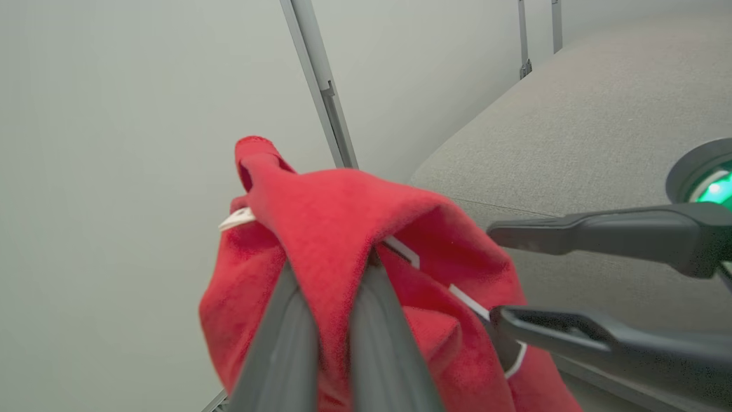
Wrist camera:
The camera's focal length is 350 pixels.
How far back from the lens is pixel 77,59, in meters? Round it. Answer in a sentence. The distance from the camera to pixel 77,59 is 0.40 meters.
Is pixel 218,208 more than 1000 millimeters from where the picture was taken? Nope
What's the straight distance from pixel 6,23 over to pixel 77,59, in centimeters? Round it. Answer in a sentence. From pixel 6,23 to pixel 77,59 it is 8 centimeters.
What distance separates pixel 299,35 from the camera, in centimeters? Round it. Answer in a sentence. Along the camera's viewing axis, pixel 299,35 is 65 centimeters out.
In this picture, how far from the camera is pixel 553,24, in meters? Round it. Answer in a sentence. From the viewpoint of this photo, pixel 553,24 is 1.32 meters away.
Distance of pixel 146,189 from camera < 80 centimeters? Yep
